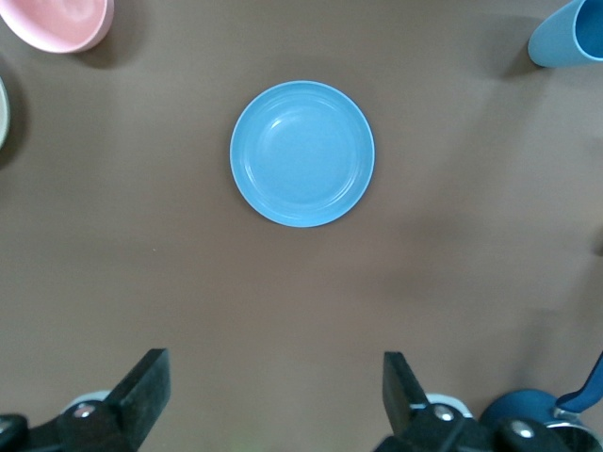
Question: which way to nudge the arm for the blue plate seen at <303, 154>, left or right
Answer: right

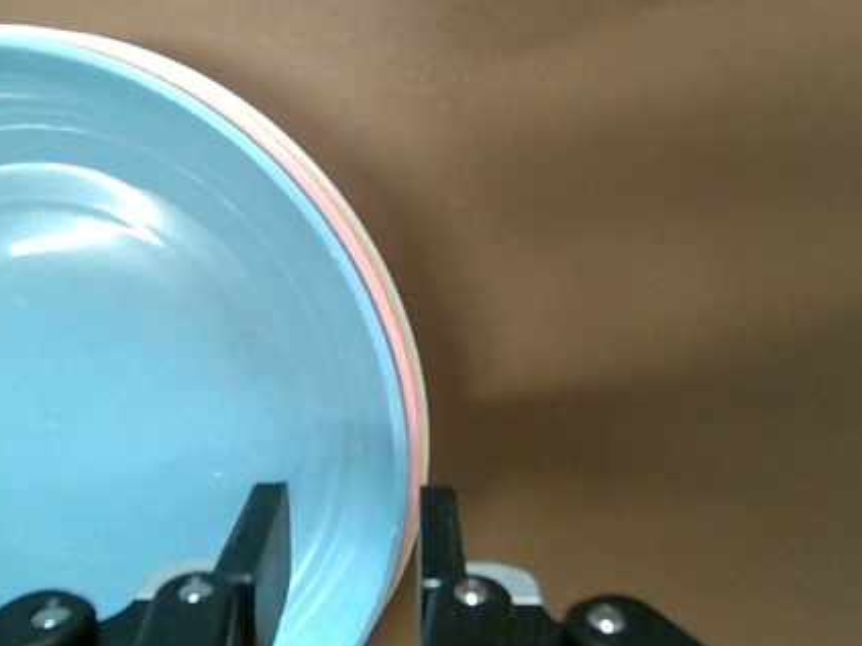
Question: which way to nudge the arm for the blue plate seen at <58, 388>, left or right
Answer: left

